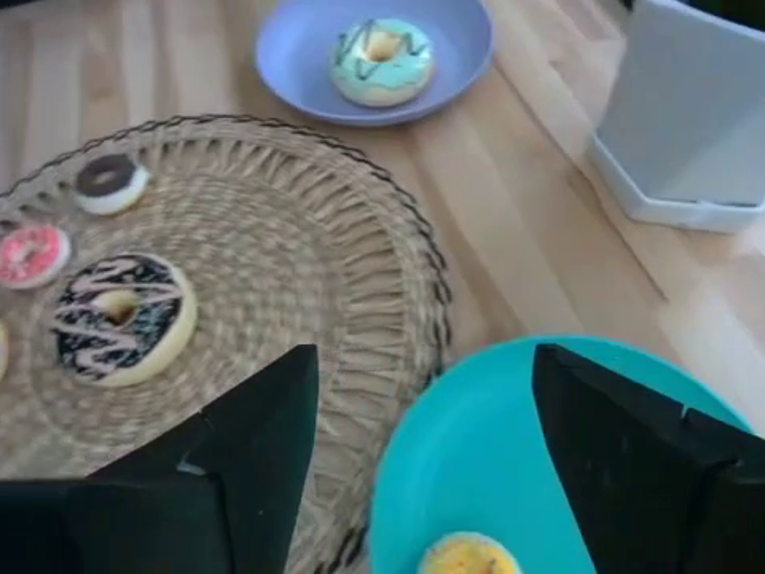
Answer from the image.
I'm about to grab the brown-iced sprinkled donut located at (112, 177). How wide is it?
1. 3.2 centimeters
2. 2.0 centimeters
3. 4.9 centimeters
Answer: 3
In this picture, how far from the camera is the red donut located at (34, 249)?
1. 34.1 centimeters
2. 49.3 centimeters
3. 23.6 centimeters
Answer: 1
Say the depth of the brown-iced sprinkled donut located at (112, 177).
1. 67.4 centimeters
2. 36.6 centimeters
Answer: 2
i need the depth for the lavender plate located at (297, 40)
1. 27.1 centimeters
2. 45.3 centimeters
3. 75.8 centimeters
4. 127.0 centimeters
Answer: 2
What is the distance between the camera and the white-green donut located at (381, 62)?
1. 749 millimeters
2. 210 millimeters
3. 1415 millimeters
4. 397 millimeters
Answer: 4
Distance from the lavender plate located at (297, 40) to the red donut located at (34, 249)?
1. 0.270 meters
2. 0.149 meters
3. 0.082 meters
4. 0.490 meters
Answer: 1
